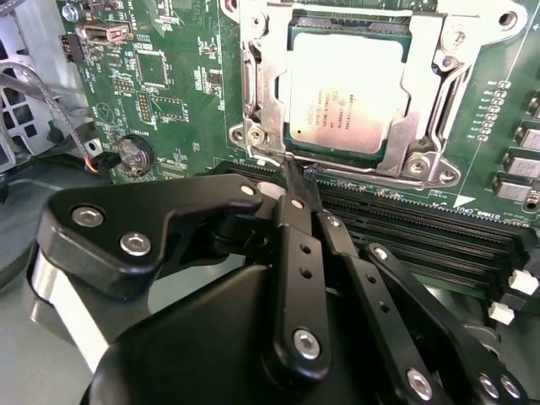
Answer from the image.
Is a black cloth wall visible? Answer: No
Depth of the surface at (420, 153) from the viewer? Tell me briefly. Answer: Its depth is about 0.128 m.
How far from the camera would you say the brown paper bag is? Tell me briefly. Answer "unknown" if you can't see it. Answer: unknown
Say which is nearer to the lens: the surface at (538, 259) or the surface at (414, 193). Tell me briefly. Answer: The surface at (538, 259) is closer.
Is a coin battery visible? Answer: Yes
